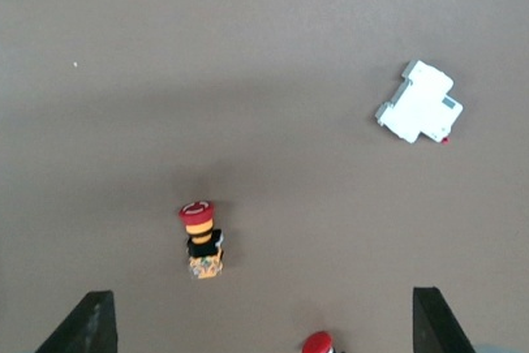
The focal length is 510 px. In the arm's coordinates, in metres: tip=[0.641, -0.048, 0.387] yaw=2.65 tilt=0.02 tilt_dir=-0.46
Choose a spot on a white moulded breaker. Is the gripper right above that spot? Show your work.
White moulded breaker: pixel (420, 108)
Going straight down, the gripper lands at: (290, 127)
Gap right in the image ≈ 0.133 m
Gap up in the image ≈ 0.023 m
Image right, in the arm's axes = (cos(yaw), sin(yaw)) = (cos(2.65), sin(2.65)) = (-0.882, 0.472)
Image up, in the arm's axes = (-sin(yaw), cos(yaw)) = (-0.472, -0.882)
Move = gap right × image right + gap up × image up = 0.133 × (-0.882, 0.472) + 0.023 × (-0.472, -0.882) = (-0.128, 0.042) m
Goal = tip + move = (0.641, -0.048) + (-0.128, 0.042) = (0.513, -0.006) m
Length of the move = √((-0.128)² + 0.042²) = 0.135 m
Lined up (within 0.02 m)? 0.135 ≥ 0.02, so no
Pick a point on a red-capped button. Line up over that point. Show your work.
Red-capped button: pixel (318, 343)
Going straight down, the gripper lands at: (290, 127)
Gap right in the image ≈ 0.029 m
Gap up in the image ≈ -0.244 m
Image right, in the arm's axes = (cos(yaw), sin(yaw)) = (cos(2.65), sin(2.65)) = (-0.882, 0.472)
Image up, in the arm's axes = (-sin(yaw), cos(yaw)) = (-0.472, -0.882)
Move = gap right × image right + gap up × image up = 0.029 × (-0.882, 0.472) + (-0.244) × (-0.472, -0.882) = (0.090, 0.229) m
Goal = tip + move = (0.641, -0.048) + (0.090, 0.229) = (0.731, 0.181) m
Length of the move = √(0.090² + 0.229²) = 0.246 m
Lined up already (within 0.02 m)? 0.246 ≥ 0.02, so no
